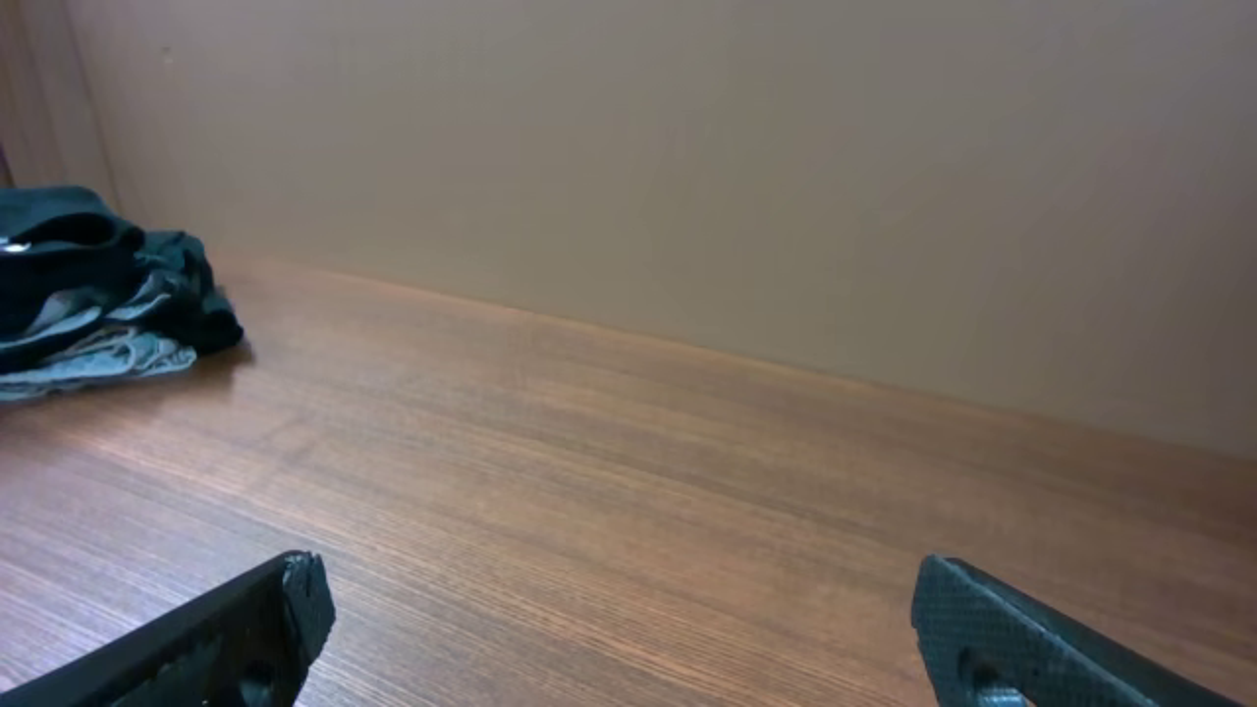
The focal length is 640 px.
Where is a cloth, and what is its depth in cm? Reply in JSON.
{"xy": [124, 352], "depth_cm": 50.3}
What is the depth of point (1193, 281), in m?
0.47
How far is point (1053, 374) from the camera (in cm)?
53.2
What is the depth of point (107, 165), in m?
0.88
